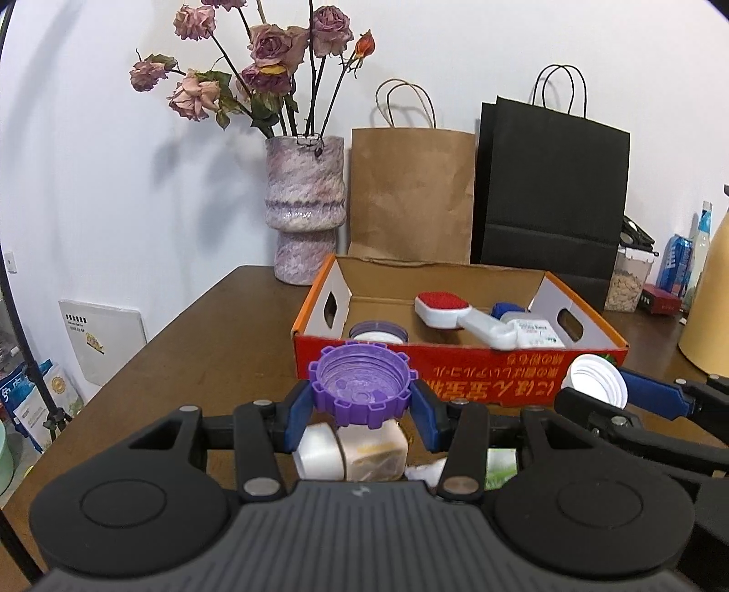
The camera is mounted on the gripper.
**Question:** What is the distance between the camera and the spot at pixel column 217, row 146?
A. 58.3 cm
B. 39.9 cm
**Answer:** A. 58.3 cm

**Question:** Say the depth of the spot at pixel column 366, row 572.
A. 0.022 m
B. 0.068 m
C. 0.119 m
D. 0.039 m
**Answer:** D. 0.039 m

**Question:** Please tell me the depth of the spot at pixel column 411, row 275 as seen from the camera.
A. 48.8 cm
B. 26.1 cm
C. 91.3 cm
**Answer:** A. 48.8 cm

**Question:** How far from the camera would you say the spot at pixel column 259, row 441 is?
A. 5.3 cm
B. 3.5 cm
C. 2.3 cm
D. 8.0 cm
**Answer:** D. 8.0 cm

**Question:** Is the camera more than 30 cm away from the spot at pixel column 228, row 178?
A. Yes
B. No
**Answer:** A. Yes

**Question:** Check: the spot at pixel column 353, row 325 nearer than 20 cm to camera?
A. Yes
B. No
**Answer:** B. No

